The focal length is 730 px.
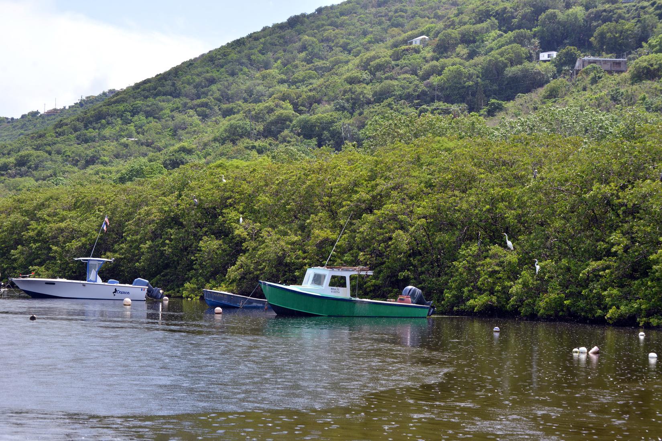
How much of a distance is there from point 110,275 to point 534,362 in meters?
61.0

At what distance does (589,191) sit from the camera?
4212 cm

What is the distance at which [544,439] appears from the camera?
1570 centimetres

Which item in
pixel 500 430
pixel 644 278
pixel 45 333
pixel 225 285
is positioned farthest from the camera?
pixel 225 285

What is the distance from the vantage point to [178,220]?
7369 cm

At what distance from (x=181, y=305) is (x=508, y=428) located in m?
43.1

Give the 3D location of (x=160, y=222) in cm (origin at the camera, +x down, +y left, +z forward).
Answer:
(18, 1715, 7338)

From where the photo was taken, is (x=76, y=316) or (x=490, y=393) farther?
(x=76, y=316)

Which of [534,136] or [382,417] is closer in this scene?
[382,417]

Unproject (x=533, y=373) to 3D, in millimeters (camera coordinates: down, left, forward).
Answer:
(5059, -6690, 24141)

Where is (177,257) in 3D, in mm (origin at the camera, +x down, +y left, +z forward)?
(3641, 15219, 72438)

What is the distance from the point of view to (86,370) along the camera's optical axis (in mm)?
22500

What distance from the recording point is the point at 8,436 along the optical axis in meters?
14.6

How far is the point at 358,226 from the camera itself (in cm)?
5434

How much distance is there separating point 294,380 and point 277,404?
3513 mm

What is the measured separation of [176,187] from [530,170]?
40.0 meters

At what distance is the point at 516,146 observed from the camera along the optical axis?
53.6 meters

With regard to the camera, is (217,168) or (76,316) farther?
(217,168)

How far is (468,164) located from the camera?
51438 mm

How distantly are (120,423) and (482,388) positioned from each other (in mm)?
10525

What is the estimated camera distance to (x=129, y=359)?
25.1 m

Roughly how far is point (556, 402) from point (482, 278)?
26.7 m

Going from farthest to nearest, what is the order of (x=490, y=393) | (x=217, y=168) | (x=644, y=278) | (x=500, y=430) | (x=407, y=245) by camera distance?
(x=217, y=168) → (x=407, y=245) → (x=644, y=278) → (x=490, y=393) → (x=500, y=430)
